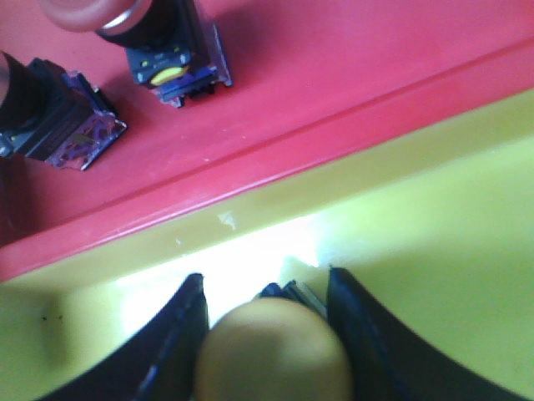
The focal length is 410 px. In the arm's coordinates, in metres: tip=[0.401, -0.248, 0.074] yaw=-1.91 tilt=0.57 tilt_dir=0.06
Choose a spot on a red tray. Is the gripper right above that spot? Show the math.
Red tray: at (336, 77)
Spot straight below the gripper: (274, 303)
Gap right in the image ≈ 0.017 m
Gap up in the image ≈ 0.088 m
Image right, in the arm's axes = (cos(yaw), sin(yaw)) = (cos(-1.91), sin(-1.91)) = (-0.333, -0.943)
Image up, in the arm's axes = (-sin(yaw), cos(yaw)) = (0.943, -0.333)
Move = gap right * image right + gap up * image up = 0.017 * (-0.333, -0.943) + 0.088 * (0.943, -0.333) = (0.077, -0.045) m
Goal = tip + move = (0.401, -0.248) + (0.077, -0.045) = (0.478, -0.293) m
Length of the move = sqrt(0.077^2 + (-0.045)^2) = 0.089 m
Lined up (within 0.02 m)? 0.089 >= 0.02, so no
